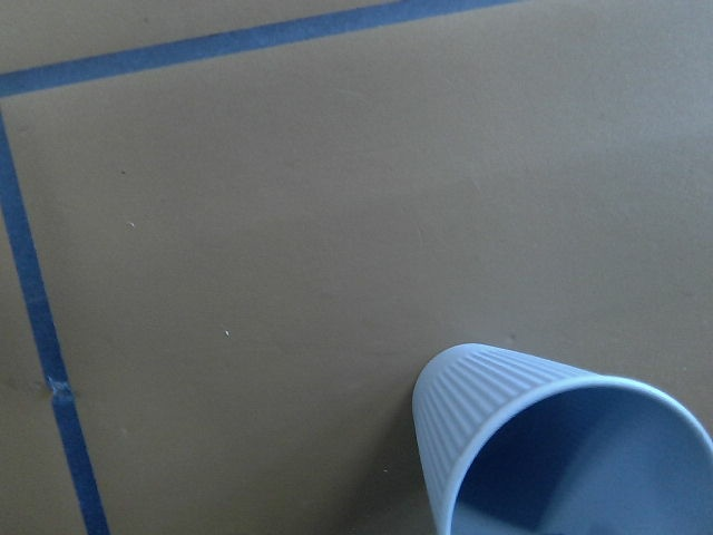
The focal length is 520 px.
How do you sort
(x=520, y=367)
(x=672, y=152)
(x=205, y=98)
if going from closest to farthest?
(x=520, y=367) < (x=205, y=98) < (x=672, y=152)

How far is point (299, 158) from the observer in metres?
0.229

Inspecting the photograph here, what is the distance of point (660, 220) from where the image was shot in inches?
9.75

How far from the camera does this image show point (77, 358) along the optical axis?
0.737 ft

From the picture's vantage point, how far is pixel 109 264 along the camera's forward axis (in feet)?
0.735

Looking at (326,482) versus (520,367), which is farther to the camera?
(326,482)

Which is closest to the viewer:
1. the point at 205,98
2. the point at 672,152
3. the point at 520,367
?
the point at 520,367

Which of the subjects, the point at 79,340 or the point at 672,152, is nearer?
the point at 79,340

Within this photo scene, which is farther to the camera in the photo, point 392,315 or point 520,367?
point 392,315

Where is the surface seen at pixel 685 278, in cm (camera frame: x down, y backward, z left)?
(0.4, -25.1, -15.9)

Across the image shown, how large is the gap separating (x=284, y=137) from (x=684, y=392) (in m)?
0.228

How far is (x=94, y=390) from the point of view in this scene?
0.226 metres

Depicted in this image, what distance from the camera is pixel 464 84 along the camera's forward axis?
23.5 cm

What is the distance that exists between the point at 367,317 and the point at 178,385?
3.50 inches

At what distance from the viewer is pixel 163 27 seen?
22.1 cm

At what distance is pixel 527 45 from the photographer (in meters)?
0.237

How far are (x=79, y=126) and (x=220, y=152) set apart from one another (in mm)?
59

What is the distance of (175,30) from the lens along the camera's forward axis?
22.1cm

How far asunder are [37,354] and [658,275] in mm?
286

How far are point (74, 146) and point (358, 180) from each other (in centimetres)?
12.2

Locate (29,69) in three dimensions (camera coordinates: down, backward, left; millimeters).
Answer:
(-84, -216, 138)

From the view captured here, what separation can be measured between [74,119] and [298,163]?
0.314ft

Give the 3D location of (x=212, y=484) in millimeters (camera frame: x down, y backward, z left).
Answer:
(96, -234, 65)
